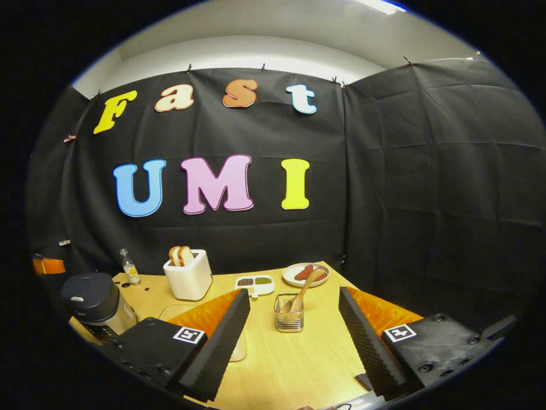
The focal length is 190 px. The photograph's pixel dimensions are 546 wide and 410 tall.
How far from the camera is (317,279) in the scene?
0.66 m

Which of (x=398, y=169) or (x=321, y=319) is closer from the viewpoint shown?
(x=321, y=319)

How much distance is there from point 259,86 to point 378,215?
46.07 inches

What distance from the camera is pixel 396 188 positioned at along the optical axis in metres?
0.81

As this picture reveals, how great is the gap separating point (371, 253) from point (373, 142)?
30.89 inches

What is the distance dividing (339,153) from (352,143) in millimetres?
133

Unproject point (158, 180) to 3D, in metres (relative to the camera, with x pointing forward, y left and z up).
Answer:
(0.794, 0.593, 0.145)

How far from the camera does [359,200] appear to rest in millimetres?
1063

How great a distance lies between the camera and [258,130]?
3.111ft

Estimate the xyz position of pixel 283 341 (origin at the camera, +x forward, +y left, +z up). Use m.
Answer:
(0.342, -0.013, -0.395)

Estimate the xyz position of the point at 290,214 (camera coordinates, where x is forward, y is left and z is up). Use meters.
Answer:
(1.023, -0.101, -0.060)

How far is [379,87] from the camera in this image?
83.9cm

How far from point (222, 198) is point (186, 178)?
8.73 inches

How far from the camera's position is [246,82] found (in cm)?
91.0

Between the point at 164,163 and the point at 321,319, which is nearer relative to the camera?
the point at 321,319

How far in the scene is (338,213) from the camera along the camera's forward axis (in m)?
1.14

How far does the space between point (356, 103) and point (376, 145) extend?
46.0cm

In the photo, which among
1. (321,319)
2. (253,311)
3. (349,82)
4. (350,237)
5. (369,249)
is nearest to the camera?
(321,319)

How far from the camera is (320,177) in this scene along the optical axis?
1.10 meters

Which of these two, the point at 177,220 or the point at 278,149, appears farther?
the point at 278,149

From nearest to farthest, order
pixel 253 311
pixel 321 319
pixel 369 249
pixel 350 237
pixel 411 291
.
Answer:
pixel 321 319 → pixel 253 311 → pixel 411 291 → pixel 369 249 → pixel 350 237

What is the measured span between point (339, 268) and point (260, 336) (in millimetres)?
933

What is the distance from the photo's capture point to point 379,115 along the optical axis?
2.913 ft
